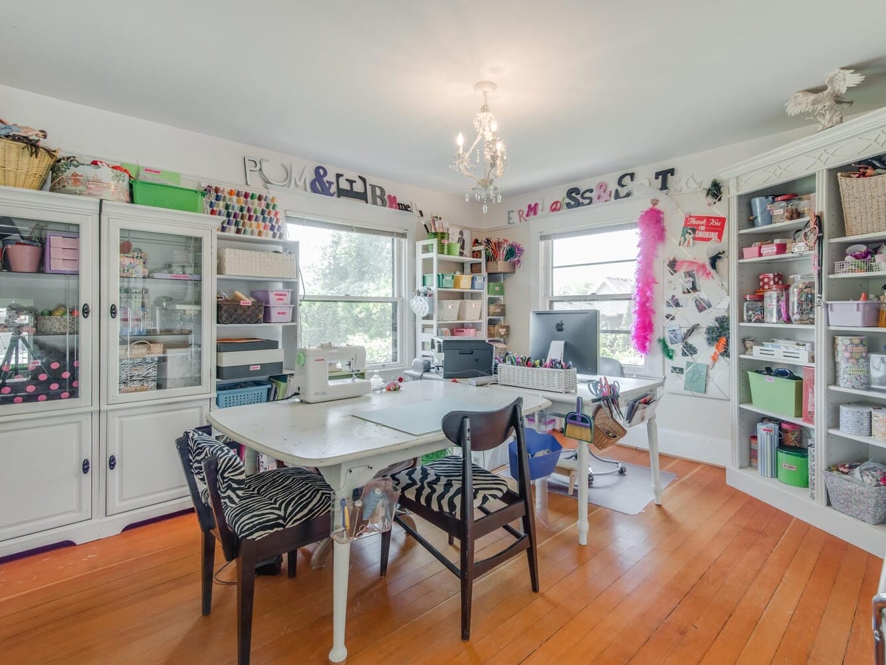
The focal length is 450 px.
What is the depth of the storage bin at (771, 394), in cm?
284.8
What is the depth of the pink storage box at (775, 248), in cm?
285.9
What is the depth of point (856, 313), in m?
2.35
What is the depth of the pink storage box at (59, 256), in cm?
233.4
